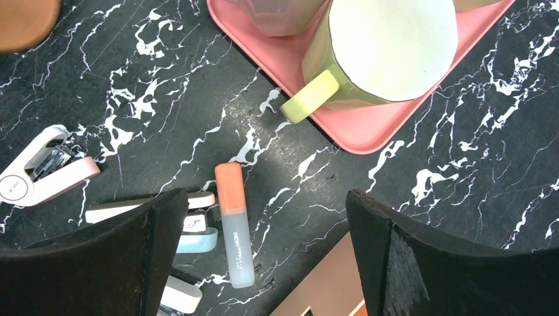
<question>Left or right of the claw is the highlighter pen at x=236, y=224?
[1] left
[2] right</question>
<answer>[1] left</answer>
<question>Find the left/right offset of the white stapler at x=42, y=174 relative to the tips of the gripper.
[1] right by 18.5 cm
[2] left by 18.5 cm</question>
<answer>[2] left by 18.5 cm</answer>
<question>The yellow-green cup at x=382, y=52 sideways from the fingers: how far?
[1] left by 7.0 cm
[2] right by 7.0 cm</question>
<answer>[2] right by 7.0 cm</answer>
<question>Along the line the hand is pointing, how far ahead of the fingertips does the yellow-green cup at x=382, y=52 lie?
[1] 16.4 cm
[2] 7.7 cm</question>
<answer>[2] 7.7 cm</answer>
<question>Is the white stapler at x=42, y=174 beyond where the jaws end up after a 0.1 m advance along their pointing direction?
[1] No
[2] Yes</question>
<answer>[1] No</answer>
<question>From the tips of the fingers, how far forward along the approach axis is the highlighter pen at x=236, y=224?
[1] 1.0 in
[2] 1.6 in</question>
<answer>[2] 1.6 in</answer>
